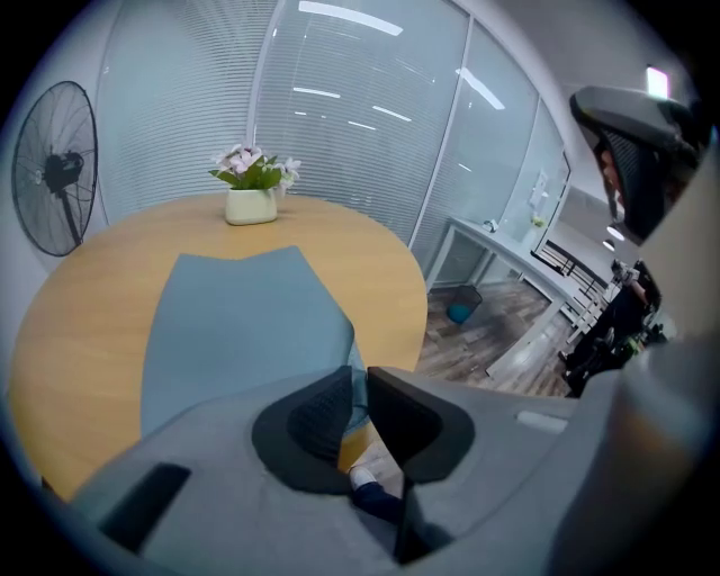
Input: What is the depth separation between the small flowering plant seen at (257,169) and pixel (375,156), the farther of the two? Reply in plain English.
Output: Along the optical axis, pixel (375,156) is offset behind the small flowering plant seen at (257,169) by 54.0 cm.
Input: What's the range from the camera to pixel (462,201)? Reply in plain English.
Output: By my estimate, pixel (462,201) is 117.3 cm from the camera.
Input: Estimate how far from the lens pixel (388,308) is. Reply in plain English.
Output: Looking through the camera, pixel (388,308) is about 20.7 cm away.
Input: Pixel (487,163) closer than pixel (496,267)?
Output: yes
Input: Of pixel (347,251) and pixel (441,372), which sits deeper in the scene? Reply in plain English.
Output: Between pixel (347,251) and pixel (441,372), the one lying at greater depth is pixel (441,372).
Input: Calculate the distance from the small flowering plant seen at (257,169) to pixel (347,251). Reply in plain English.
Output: distance from the small flowering plant seen at (257,169) to pixel (347,251) is roughly 25.7 cm
